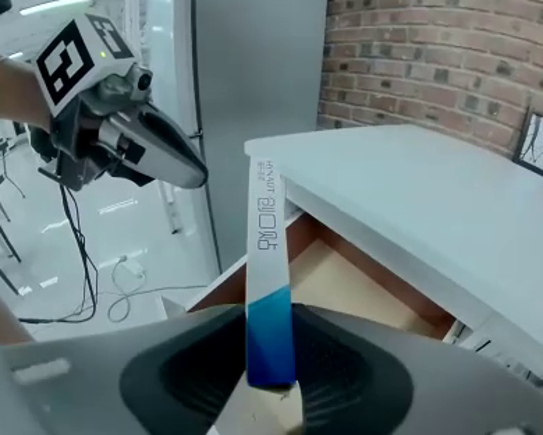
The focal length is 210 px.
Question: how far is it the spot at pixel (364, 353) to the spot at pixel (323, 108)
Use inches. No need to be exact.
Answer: 38 in

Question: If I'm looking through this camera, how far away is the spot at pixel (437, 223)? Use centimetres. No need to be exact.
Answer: 15 cm

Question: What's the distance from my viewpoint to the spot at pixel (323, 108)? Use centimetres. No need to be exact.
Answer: 84 cm

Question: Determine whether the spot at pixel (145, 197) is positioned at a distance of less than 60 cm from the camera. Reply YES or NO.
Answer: NO

